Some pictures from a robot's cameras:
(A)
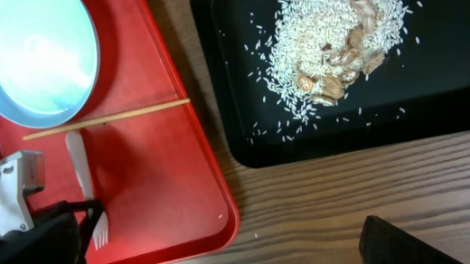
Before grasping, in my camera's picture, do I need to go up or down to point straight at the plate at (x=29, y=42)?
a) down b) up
b
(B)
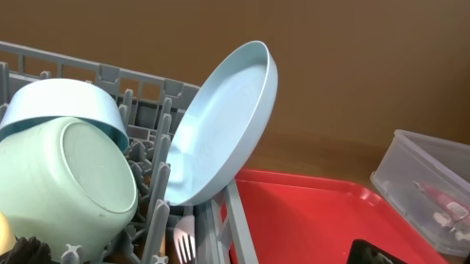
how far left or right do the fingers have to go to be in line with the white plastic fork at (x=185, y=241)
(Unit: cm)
Left by 1.2 centimetres
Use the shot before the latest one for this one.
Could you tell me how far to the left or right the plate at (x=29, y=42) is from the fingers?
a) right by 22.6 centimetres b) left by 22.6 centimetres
b
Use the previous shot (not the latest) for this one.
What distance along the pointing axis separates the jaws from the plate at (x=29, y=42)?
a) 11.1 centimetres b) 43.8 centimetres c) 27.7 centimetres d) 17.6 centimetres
c
